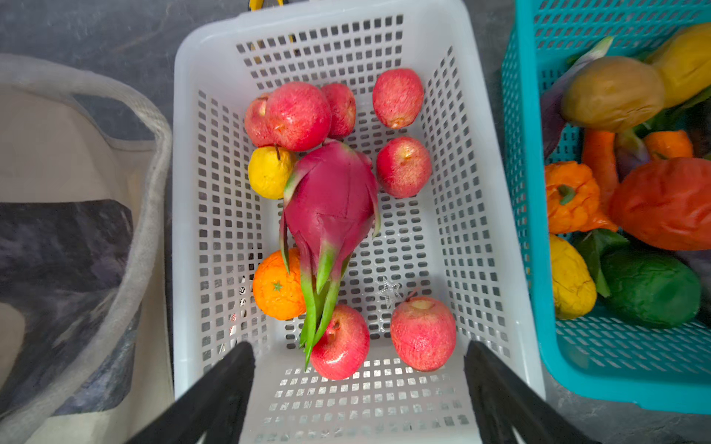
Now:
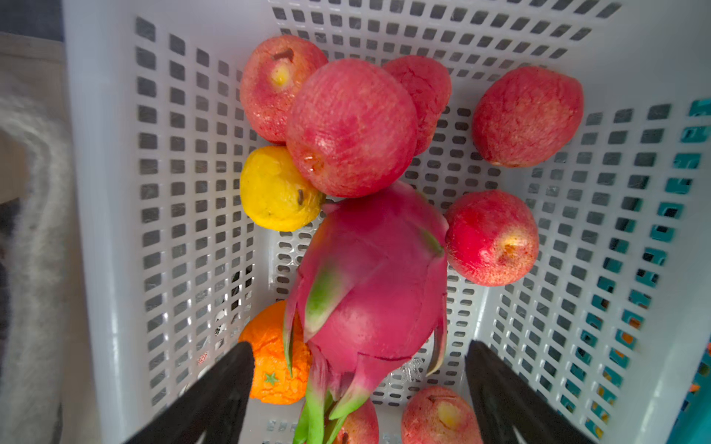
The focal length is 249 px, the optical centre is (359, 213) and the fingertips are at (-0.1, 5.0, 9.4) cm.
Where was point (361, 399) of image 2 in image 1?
[329, 254]
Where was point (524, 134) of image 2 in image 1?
[390, 97]
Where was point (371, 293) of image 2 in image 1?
[317, 178]
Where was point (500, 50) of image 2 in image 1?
[370, 70]
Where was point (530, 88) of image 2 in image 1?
[386, 77]
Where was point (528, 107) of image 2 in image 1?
[387, 85]
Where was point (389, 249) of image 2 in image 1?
[323, 157]
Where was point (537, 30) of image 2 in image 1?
[378, 54]
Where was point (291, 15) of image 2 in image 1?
[266, 85]
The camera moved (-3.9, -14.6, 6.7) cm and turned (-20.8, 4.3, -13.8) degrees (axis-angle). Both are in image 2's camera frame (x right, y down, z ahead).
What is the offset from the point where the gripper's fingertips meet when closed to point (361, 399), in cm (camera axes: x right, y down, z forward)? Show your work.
Match in image 1: (329, 254)
Lens distortion: small
Corrected for the turn = (329, 254) rotated by (20.8, -4.3, 13.8) degrees = (311, 152)
Parallax in y = 152 - 399 = -247 px
Pixels from centre = 152 - 213 = -61 px
Depth = (focal length * move down - pixels from centre * move ahead) / parallax = (249 * (-14.6) - (-61) * 6.7) / (-247) = (-3635.4 - (-408.7)) / (-247) = -3226.7 / (-247) = 13.1 cm
Right of the camera: about 0.1 cm
Down from the camera: about 9.2 cm
Offset = (right, down, depth) - fingertips = (0.1, 9.2, 13.1) - (-0.1, 5.0, 9.4) = (0.2, 4.2, 3.7) cm
Between the fingers? no
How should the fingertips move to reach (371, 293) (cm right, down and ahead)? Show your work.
Match in image 1: (317, 178)
Lens distortion: small
Corrected for the turn = (317, 178) rotated by (20.8, -4.3, 13.8) degrees = (313, 62)
Parallax in y = 62 - 293 = -231 px
Pixels from centre = 62 - 213 = -151 px
Depth = (focal length * move down - pixels from centre * move ahead) / parallax = (249 * (-14.6) - (-151) * 6.7) / (-231) = (-3635.4 - (-1011.7)) / (-231) = -2623.7 / (-231) = 11.4 cm
Right of the camera: about 0.6 cm
Down from the camera: about 3.4 cm
Offset = (right, down, depth) - fingertips = (0.6, 3.4, 11.4) - (-0.1, 5.0, 9.4) = (0.7, -1.6, 2.0) cm
Between the fingers? no
